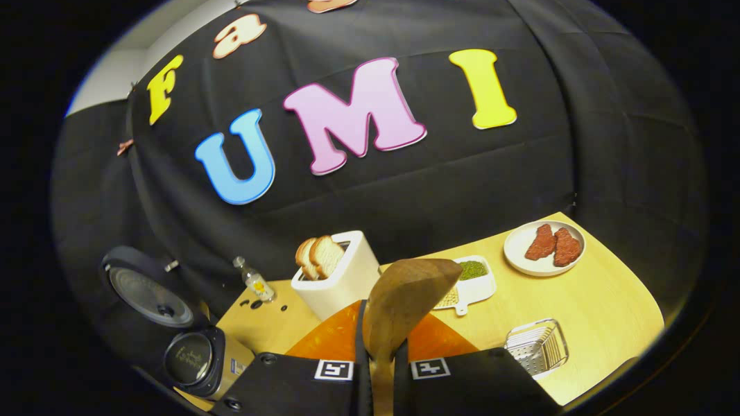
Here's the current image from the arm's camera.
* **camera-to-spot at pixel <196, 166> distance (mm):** 646
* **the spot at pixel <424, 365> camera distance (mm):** 66
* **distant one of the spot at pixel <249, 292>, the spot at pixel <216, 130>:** spot at pixel <249, 292>
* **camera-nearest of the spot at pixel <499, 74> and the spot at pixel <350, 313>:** spot at pixel <350, 313>
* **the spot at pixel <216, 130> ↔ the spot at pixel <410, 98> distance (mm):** 671
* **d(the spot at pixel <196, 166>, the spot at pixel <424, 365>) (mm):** 938
